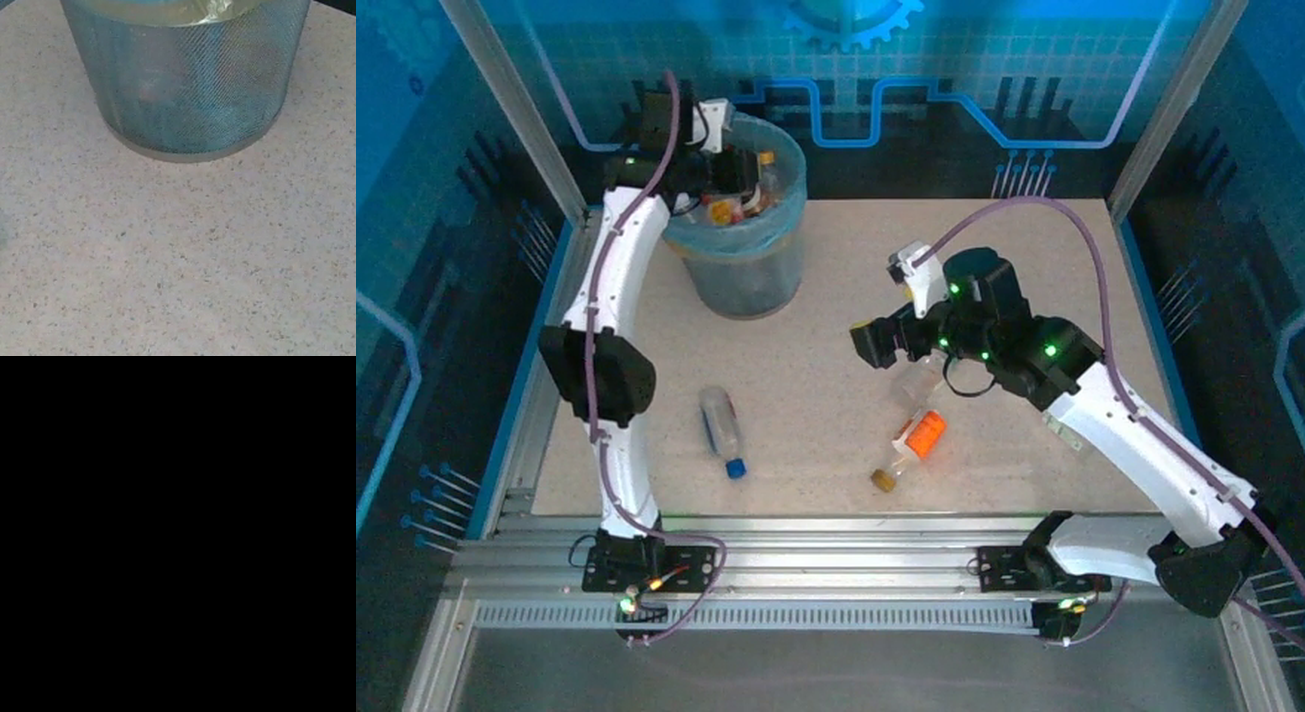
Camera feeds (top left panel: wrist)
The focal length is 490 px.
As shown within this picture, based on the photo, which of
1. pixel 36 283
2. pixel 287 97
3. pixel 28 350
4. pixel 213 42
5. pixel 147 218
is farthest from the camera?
pixel 287 97

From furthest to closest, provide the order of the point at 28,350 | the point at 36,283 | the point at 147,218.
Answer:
1. the point at 147,218
2. the point at 36,283
3. the point at 28,350

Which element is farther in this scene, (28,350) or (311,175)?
(311,175)

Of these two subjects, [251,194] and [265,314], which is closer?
[265,314]

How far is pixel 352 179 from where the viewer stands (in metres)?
0.488

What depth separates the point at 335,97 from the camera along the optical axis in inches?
21.64

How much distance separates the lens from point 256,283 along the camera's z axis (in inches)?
17.00

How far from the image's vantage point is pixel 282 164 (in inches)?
19.79

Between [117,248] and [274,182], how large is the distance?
0.551ft

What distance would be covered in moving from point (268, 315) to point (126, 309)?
12.1 cm

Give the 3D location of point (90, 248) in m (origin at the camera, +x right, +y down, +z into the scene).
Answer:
(-0.084, 0.067, 0.458)

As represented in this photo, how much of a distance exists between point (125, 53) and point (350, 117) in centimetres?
26.9

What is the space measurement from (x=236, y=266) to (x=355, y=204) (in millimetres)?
130

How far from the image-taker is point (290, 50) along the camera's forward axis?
44.5cm

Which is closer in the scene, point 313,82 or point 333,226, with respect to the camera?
point 333,226

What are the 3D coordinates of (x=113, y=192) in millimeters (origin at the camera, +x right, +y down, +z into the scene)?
(-67, 15, 493)

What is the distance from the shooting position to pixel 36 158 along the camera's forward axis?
523 mm

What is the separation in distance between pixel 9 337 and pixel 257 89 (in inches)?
12.27

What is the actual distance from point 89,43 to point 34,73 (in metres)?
0.220

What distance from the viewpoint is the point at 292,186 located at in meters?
0.488

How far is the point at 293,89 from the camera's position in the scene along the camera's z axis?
55.9 cm

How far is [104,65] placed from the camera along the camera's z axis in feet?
1.378

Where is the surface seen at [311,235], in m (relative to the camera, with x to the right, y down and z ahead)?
(0.121, 0.053, 0.456)
